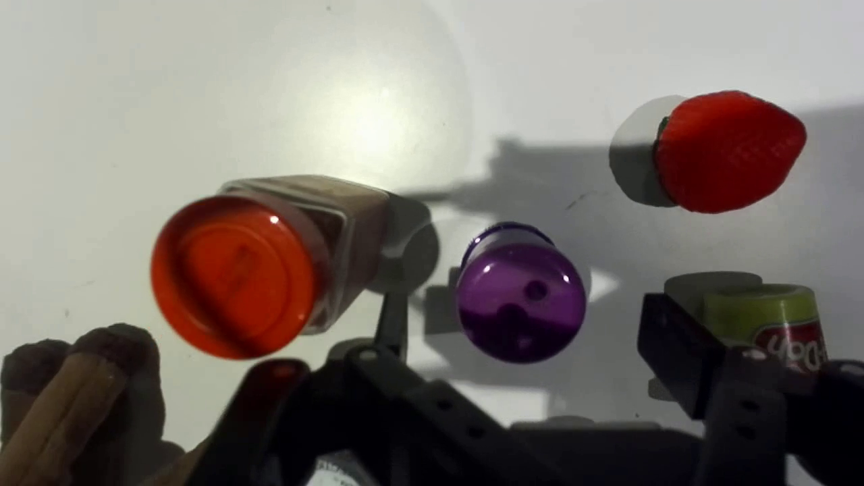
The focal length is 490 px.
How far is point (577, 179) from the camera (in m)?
0.22
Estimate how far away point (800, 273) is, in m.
0.22
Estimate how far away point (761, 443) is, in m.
0.08
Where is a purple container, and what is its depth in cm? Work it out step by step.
Position in the image: (520, 298)
Opposite edges: (471, 341), (561, 253)
Size in pixels = √((561 - 471)² + (341 - 253)²) = 126 px
Actual size ≈ 4.4 cm
Distance from the camera = focal length · actual size / size in pixels = 490 · 4.4 / 126 = 17.1 cm
